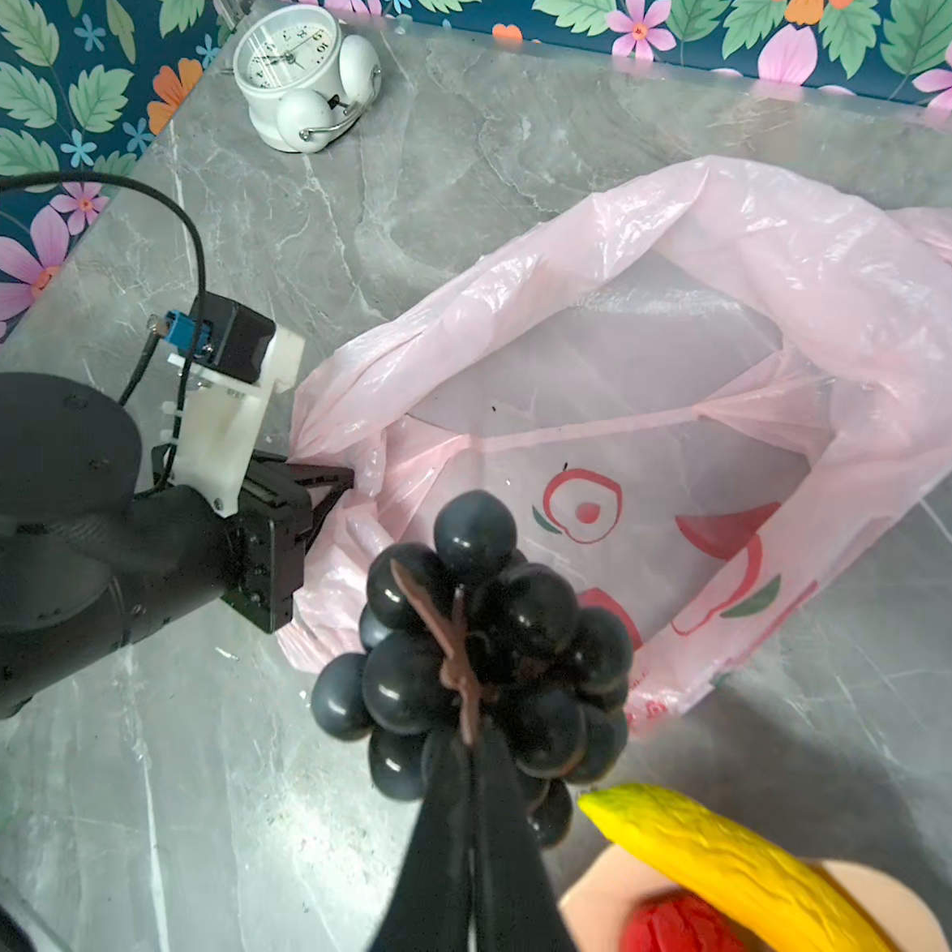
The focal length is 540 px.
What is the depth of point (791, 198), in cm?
25.8
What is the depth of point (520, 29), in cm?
51.9
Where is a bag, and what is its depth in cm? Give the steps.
Pixel: (834, 316)
Endpoints: (475, 263), (787, 617)
Size in the image = √((787 - 475)² + (617 - 263)²) = 472 px
Physical size ≈ 21.8 cm
Distance = focal length · physical size / size in the image = 540 · 21.8 / 472 = 24.9 cm
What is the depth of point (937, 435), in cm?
24.2
